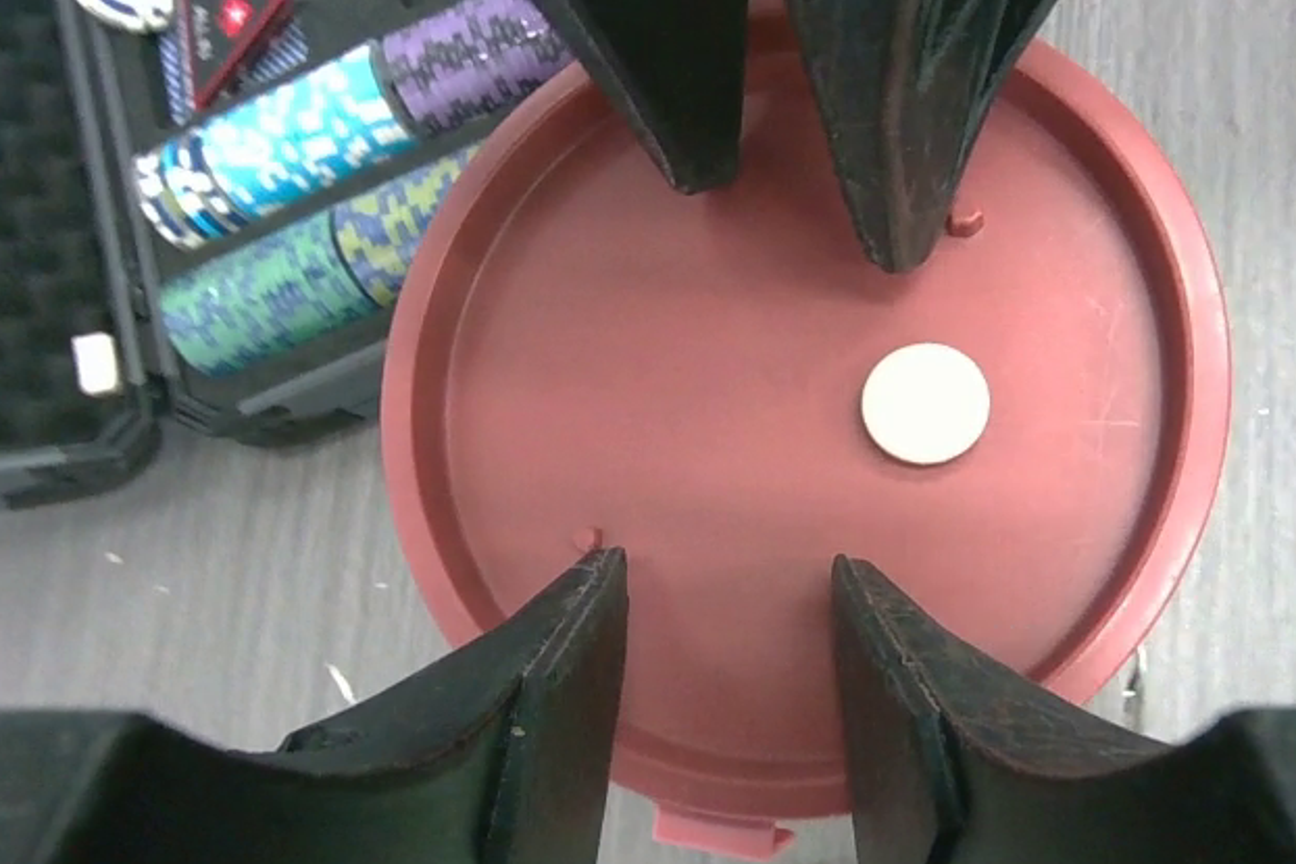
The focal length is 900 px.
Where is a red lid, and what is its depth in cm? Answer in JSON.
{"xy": [642, 336], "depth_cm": 16.7}
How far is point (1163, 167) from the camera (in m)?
0.143
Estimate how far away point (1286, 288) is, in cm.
29.6
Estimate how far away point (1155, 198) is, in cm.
14.2
